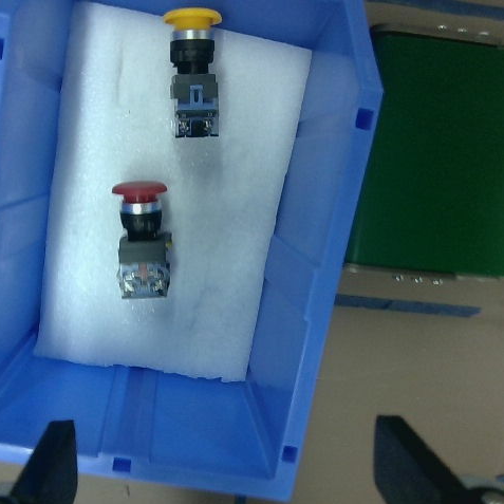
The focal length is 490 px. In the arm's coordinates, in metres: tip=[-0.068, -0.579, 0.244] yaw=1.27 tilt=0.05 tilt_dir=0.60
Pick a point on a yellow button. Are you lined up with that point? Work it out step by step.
Yellow button: at (193, 18)
Where the gripper would land: (190, 289)
Offset right in the image ≈ 0.004 m
Offset up in the image ≈ 0.183 m
Image right, in the arm's axes = (cos(yaw), sin(yaw)) = (cos(1.27), sin(1.27)) = (0.296, 0.955)
Image up, in the arm's axes = (-sin(yaw), cos(yaw)) = (-0.955, 0.296)
Move = offset right × image right + offset up × image up = 0.004 × (0.296, 0.955) + 0.183 × (-0.955, 0.296) = (-0.174, 0.058) m
Target = tip + move = (-0.068, -0.579) + (-0.174, 0.058) = (-0.242, -0.521) m
Distance to move = √((-0.174)² + 0.058²) = 0.183 m
Lined up (within 0.02 m)? 0.183 ≥ 0.02, so no
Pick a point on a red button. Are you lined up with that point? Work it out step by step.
Red button: at (134, 190)
Where the gripper would land: (190, 289)
Offset right in the image ≈ -0.037 m
Offset up in the image ≈ 0.076 m
Image right, in the arm's axes = (cos(yaw), sin(yaw)) = (cos(1.27), sin(1.27)) = (0.296, 0.955)
Image up, in the arm's axes = (-sin(yaw), cos(yaw)) = (-0.955, 0.296)
Move = offset right × image right + offset up × image up = -0.037 × (0.296, 0.955) + 0.076 × (-0.955, 0.296) = (-0.084, -0.013) m
Target = tip + move = (-0.068, -0.579) + (-0.084, -0.013) = (-0.152, -0.592) m
Distance to move = √((-0.084)² + (-0.013)²) = 0.085 m
Lined up (within 0.02 m)? 0.085 ≥ 0.02, so no
